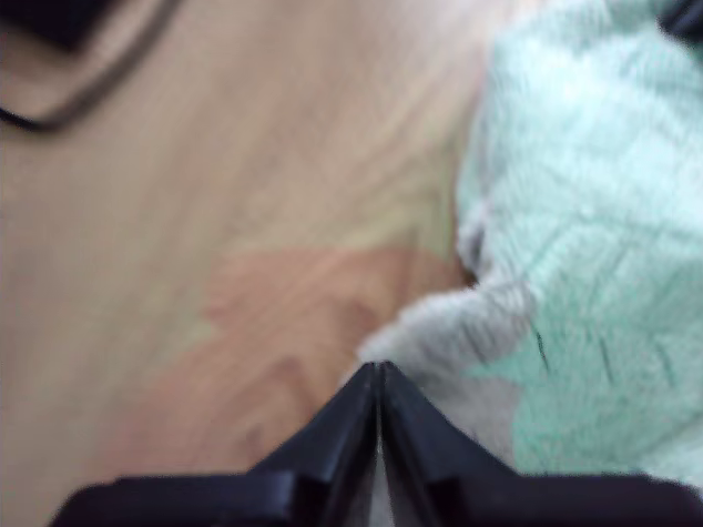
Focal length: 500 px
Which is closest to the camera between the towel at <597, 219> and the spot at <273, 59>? towel at <597, 219>
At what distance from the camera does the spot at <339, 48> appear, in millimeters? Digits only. 200
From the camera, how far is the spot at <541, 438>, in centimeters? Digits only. 13.2
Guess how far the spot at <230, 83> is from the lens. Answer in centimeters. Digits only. 20.7
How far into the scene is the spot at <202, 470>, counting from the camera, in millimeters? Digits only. 164
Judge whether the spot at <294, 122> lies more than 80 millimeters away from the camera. yes
